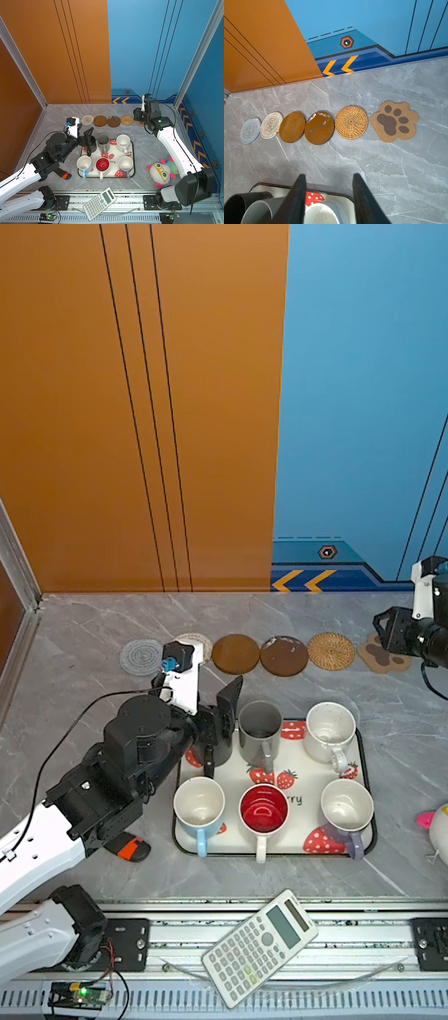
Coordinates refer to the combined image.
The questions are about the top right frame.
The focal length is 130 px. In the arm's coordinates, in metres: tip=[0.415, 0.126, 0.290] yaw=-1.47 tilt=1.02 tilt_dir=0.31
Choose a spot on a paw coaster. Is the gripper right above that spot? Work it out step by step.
Paw coaster: pixel (395, 122)
Spot straight below the gripper: (365, 183)
Gap right in the picture ≈ 0.105 m
Gap up in the picture ≈ 0.143 m
Picture right, in the arm's axes = (cos(yaw), sin(yaw)) = (cos(-1.47), sin(-1.47)) = (0.101, -0.995)
Picture up, in the arm's axes = (-sin(yaw), cos(yaw)) = (0.995, 0.101)
Move = gap right × picture right + gap up × picture up = 0.105 × (0.101, -0.995) + 0.143 × (0.995, 0.101) = (0.153, -0.090) m
New position = tip + move = (0.415, 0.126) + (0.153, -0.090) = (0.568, 0.036) m
Distance to move = √(0.153² + (-0.090)²) = 0.178 m
Lined up (within 0.02 m)? 0.178 ≥ 0.02, so no
